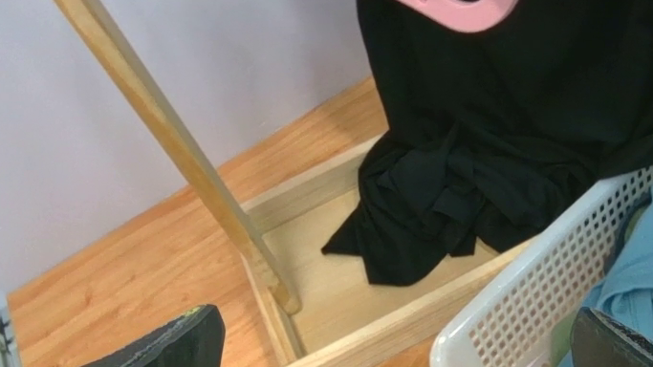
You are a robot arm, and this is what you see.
the point at x=505, y=202 further from lens than the point at x=190, y=85
Reply YES or NO. NO
How much farther from the viewer is the point at x=337, y=223 than the point at x=500, y=58? around 15.6 centimeters
Find the depth of the point at x=154, y=32. around 72.4 centimeters
How far into the scene is the point at x=178, y=257, counting from the camera? around 77.8 centimeters
If I'm looking through this camera, how far away is the point at x=495, y=38? around 56.6 centimeters
Report the point-to-point distance between the point at x=154, y=32 and the point at x=178, y=257. around 26.1 centimeters
Distance from the point at x=505, y=202 to the point at x=190, y=85? around 40.4 centimeters
How much distance lies between the point at x=495, y=38 and the point at x=337, y=223, point to point? around 27.9 centimeters
